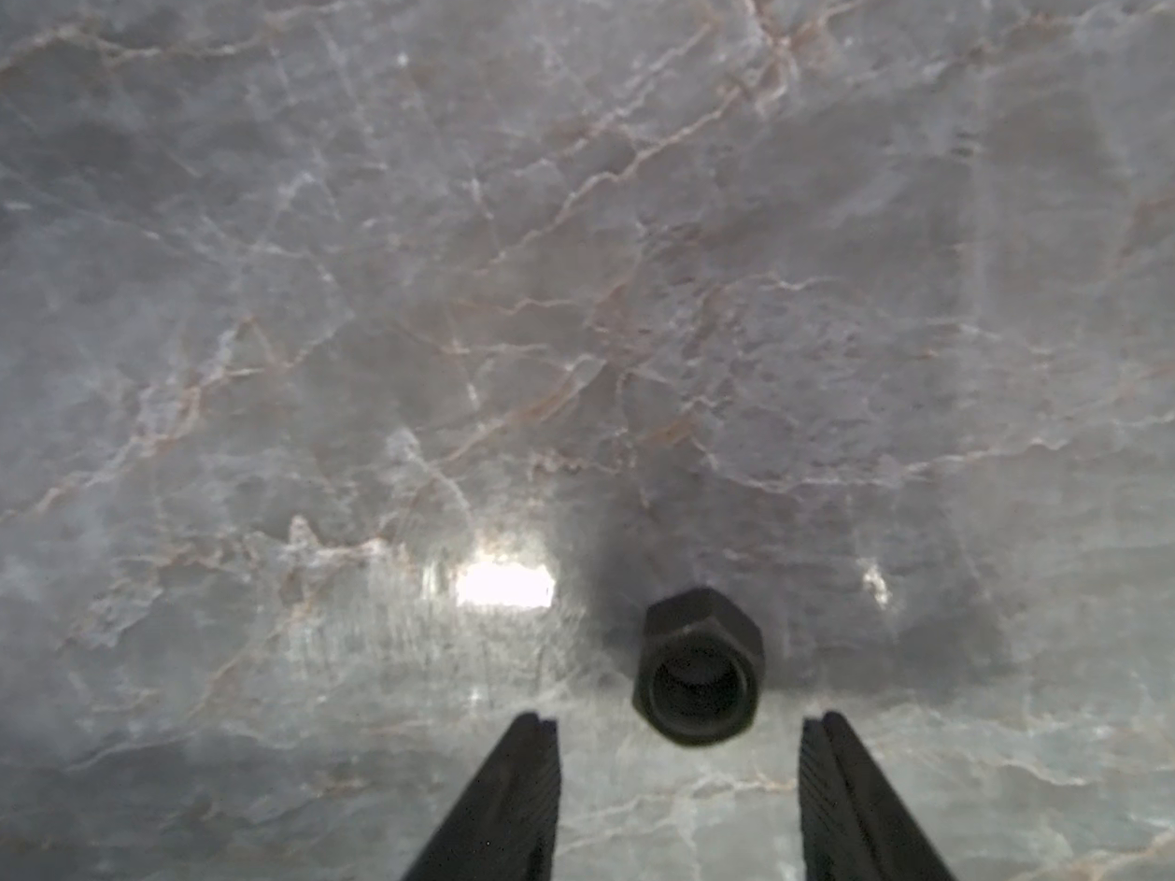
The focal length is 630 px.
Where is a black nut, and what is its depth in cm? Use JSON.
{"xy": [701, 671], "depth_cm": 10.5}
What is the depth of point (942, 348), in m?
0.100
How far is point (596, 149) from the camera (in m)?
0.095
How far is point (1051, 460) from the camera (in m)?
0.103
